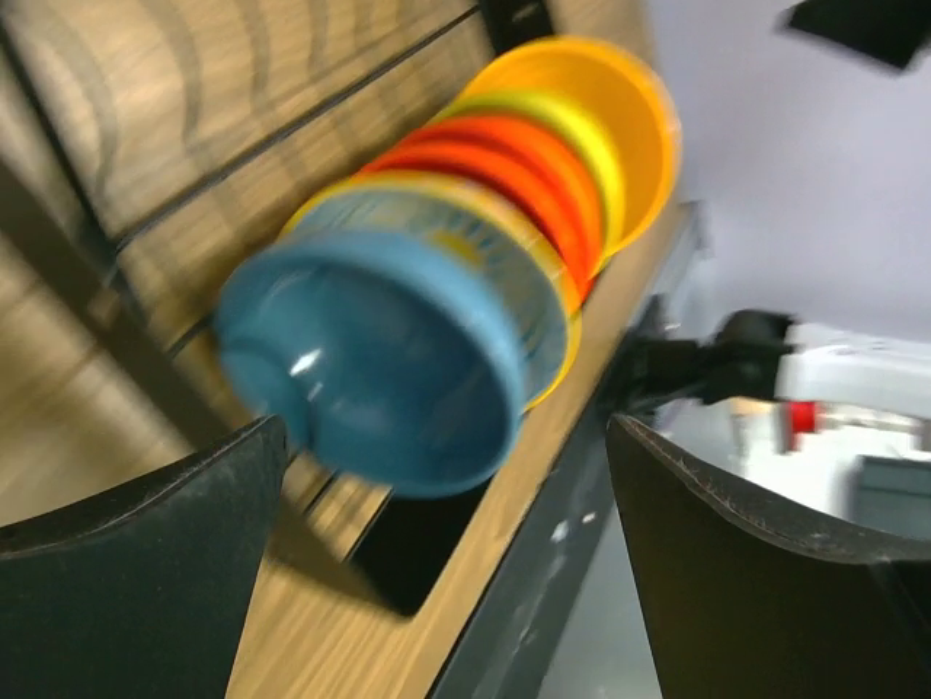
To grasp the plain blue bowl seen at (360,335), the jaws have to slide left.
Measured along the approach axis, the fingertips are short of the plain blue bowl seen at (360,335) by 6.6 centimeters.
